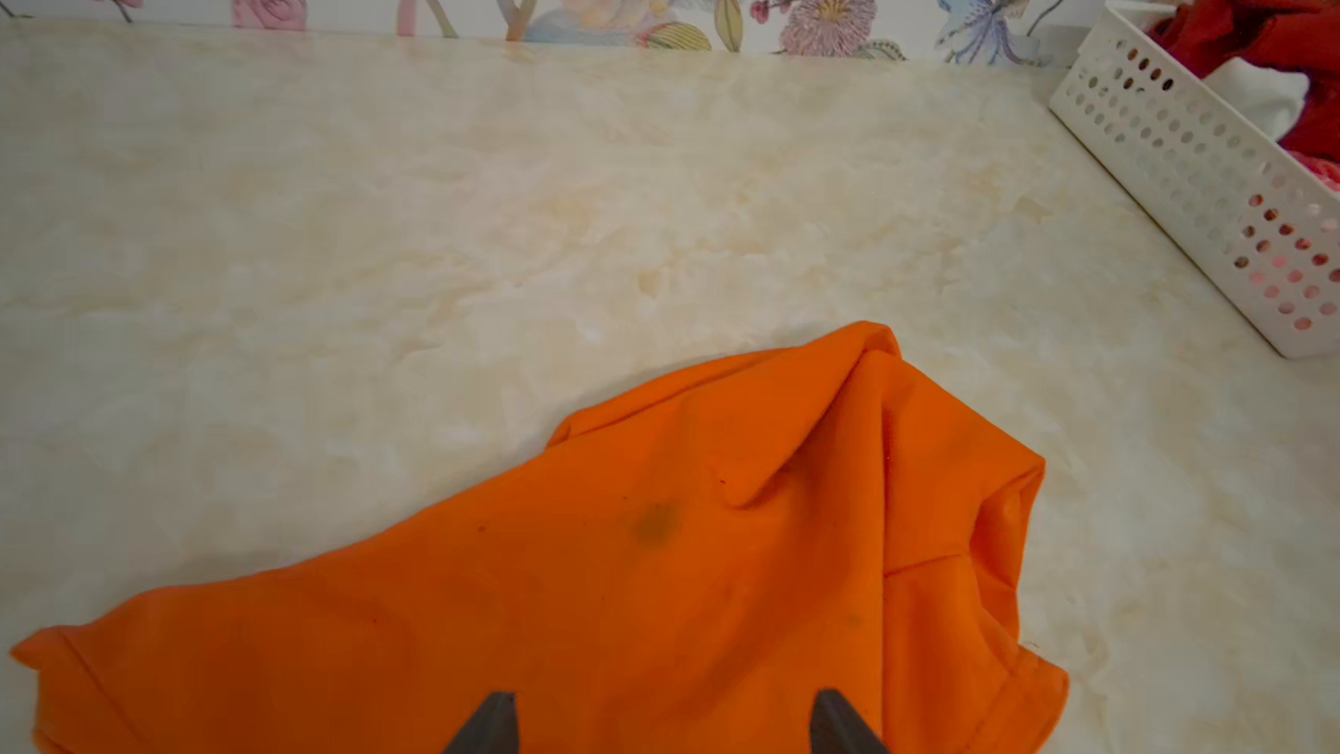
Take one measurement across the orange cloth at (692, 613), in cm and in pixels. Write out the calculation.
Actual span: about 33.5 cm
Edges: (108, 613), (1016, 613)
Span in the image = 1016 - 108 = 908 px
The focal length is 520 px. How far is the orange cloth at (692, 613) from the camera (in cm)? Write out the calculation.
Distance from the camera = focal length * actual span / span in the image = 520 * 33.5 / 908 = 19.2 cm
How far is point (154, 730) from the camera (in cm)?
15.4
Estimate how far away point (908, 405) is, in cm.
22.2
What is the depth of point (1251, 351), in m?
0.387
